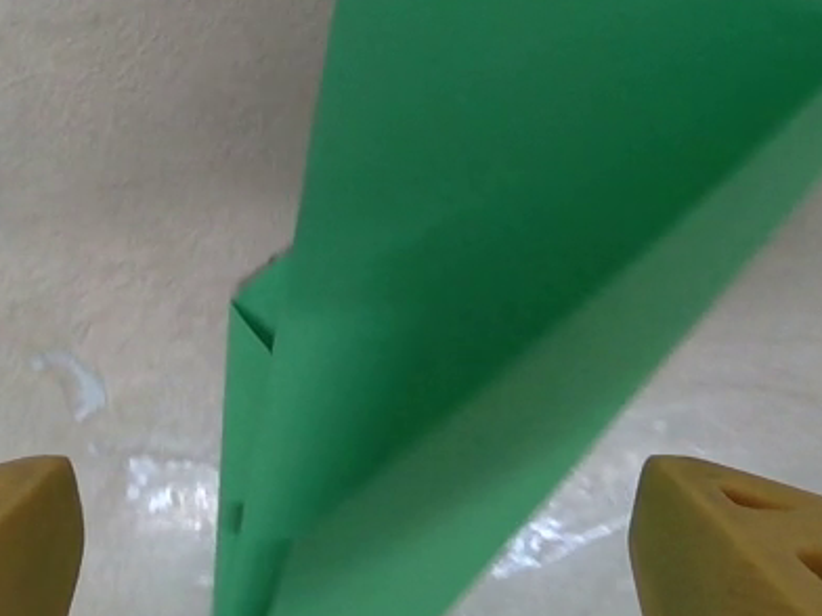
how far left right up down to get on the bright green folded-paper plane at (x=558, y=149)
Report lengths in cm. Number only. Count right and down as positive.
[2.9, -2.4]
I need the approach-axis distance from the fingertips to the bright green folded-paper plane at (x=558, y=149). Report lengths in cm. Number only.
4.3
